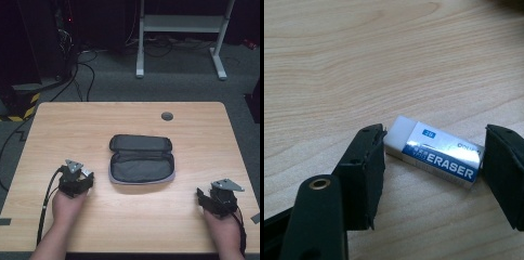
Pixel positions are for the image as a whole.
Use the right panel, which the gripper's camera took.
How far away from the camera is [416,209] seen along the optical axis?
10.0cm

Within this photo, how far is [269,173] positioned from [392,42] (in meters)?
0.10

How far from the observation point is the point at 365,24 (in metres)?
0.16

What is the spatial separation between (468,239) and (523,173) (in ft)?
0.14

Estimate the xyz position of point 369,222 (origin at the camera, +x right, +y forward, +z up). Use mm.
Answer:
(-8, 74, -29)

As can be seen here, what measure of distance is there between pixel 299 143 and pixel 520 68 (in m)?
0.13

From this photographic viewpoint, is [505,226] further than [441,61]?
No

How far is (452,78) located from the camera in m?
0.14

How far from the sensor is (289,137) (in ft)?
0.40

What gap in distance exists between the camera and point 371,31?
0.523 feet

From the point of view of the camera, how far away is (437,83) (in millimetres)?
133

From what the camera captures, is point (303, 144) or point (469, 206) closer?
point (469, 206)

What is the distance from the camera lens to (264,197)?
10.7 cm

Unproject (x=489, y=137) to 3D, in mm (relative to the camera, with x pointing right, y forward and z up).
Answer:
(36, 85, -3)

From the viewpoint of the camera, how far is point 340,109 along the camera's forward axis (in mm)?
128

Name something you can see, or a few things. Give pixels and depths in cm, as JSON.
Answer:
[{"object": "white eraser", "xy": [433, 157], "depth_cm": 9.0}]

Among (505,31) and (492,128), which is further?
(505,31)

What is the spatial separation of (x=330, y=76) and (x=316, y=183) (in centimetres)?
8.9
